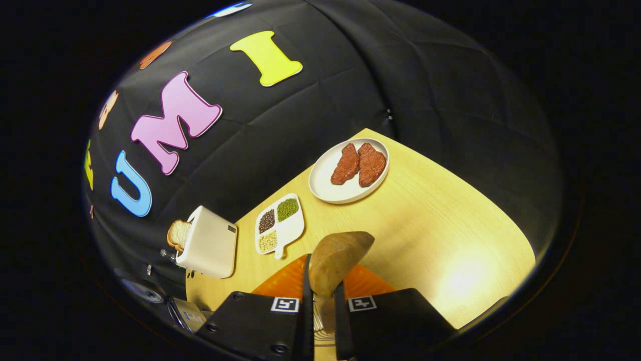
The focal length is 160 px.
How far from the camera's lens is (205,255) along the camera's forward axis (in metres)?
0.290

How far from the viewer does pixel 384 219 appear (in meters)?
0.249

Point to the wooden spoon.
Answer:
[338,260]

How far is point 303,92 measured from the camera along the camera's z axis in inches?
18.63

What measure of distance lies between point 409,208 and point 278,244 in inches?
10.79

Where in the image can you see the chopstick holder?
(316, 321)

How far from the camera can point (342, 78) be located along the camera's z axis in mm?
489

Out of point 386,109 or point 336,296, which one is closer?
point 336,296

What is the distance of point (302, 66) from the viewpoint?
1.363 ft

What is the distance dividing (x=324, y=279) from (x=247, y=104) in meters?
0.554

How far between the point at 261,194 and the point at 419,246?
568 mm

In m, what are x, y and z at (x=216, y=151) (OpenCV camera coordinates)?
(-0.361, -0.126, 0.457)

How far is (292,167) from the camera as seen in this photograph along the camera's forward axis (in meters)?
0.602

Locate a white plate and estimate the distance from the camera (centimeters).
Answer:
(328, 181), 37.7 centimeters

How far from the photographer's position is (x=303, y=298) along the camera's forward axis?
7.1cm

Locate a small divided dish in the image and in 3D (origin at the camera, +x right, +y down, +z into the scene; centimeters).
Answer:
(279, 224), at (-9.8, 10.9, 36.2)

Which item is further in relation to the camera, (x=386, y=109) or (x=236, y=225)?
(x=386, y=109)

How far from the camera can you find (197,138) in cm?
40.3

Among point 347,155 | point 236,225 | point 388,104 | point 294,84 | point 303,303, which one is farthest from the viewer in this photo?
point 388,104

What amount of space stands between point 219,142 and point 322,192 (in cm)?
39.9

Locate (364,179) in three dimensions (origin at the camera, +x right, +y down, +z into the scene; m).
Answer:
(0.082, -0.010, 0.299)
